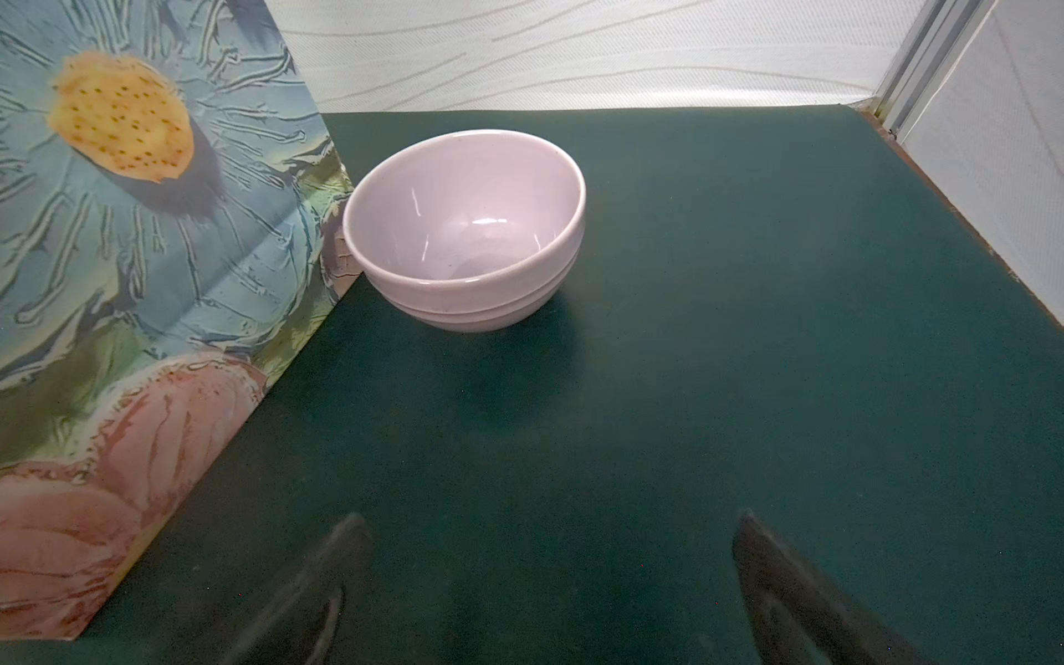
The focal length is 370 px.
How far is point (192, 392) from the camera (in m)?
0.17
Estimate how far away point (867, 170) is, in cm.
29.7
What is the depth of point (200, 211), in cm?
15.6
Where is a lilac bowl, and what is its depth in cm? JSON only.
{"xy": [463, 218], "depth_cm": 23.9}
